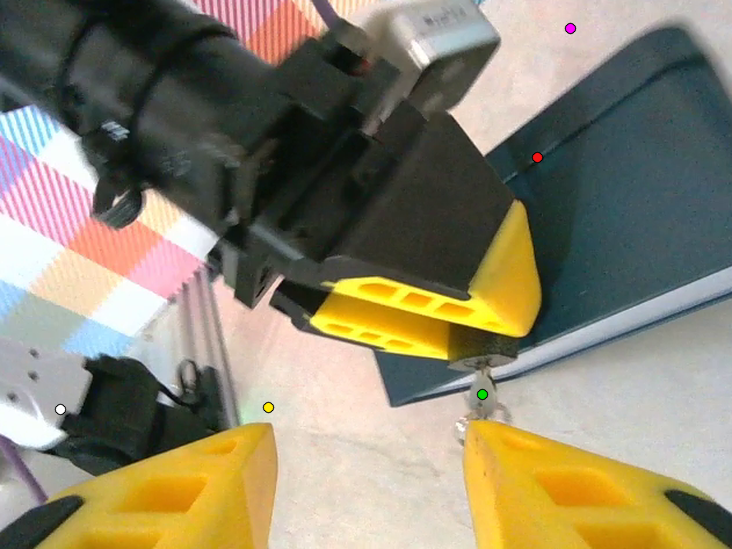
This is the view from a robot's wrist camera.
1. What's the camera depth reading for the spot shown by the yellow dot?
Approx. 43.8 cm.
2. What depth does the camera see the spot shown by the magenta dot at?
Approx. 44.6 cm.
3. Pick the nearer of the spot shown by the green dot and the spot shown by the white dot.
The spot shown by the green dot.
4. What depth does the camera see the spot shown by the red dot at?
Approx. 16.6 cm.
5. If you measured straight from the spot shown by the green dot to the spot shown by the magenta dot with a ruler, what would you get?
Approx. 44.0 cm.
